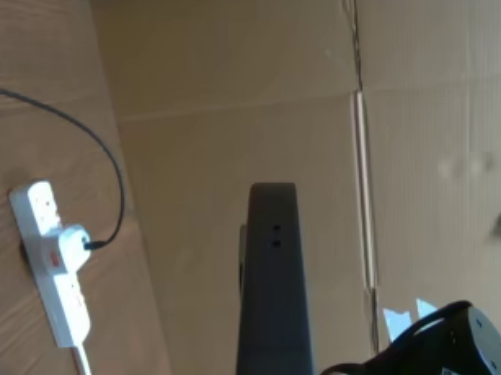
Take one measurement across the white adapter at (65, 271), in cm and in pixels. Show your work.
True size ≈ 20.6 cm
Edges: (36, 183), (87, 335)
Apparent size = sqrt((87 - 36)^2 + (335 - 183)^2) = 160 px
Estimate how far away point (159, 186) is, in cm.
101.8
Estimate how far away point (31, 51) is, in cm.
68.8
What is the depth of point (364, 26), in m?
0.896
